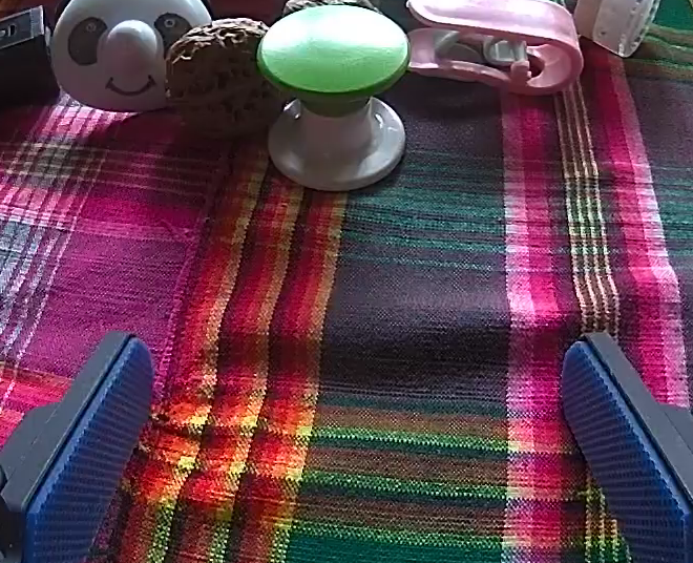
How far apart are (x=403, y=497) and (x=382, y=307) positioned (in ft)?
0.131

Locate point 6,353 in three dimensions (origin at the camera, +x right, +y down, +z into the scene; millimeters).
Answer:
(-73, 18, 127)

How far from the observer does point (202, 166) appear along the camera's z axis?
15.4 cm

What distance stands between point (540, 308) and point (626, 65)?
0.093 metres

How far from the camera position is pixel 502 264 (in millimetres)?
139

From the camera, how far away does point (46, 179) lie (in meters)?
0.152

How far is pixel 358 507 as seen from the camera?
11.1cm

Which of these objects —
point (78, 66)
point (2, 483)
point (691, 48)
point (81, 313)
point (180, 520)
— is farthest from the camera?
point (691, 48)

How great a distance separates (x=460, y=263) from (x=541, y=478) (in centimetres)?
5.0

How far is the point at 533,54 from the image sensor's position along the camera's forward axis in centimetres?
16.5

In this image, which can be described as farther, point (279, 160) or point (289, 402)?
point (279, 160)

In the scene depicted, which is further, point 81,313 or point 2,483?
point 81,313

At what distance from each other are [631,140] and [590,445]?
9.2 centimetres

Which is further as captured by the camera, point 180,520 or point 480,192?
point 480,192

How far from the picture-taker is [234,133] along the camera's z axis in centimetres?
15.4

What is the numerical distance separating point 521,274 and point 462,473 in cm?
4.7

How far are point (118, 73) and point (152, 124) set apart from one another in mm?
17

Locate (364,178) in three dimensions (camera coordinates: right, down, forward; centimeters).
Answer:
(0.4, -2.4, 14.8)

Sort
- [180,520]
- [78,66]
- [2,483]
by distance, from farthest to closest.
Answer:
[78,66], [180,520], [2,483]

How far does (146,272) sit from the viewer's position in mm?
137

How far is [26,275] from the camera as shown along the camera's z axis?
137 millimetres

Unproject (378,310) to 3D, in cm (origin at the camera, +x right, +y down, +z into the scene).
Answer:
(0.7, 0.6, 13.2)

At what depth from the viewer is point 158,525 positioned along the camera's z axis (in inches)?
4.26
